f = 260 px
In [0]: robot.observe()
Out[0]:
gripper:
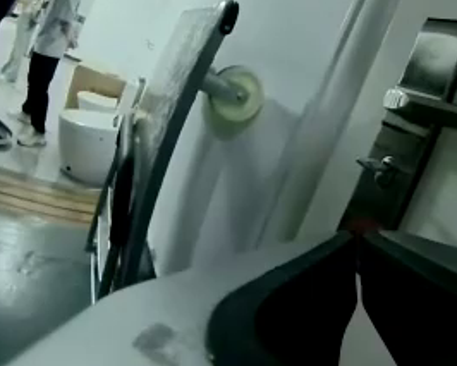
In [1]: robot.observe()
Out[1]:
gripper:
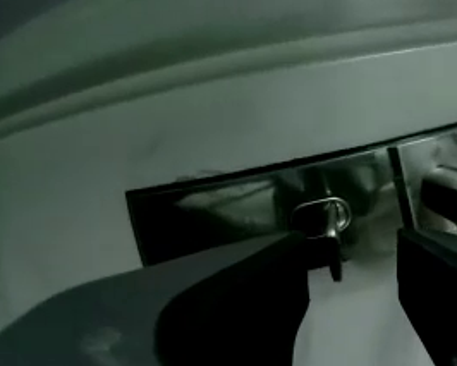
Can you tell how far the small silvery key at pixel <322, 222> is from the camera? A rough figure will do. 14 centimeters
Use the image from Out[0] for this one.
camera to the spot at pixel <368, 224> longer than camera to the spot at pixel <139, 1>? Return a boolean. False
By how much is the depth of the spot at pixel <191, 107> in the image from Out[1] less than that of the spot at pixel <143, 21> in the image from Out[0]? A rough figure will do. 402 centimeters
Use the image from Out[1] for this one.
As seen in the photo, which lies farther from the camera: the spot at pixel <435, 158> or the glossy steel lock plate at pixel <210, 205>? The glossy steel lock plate at pixel <210, 205>
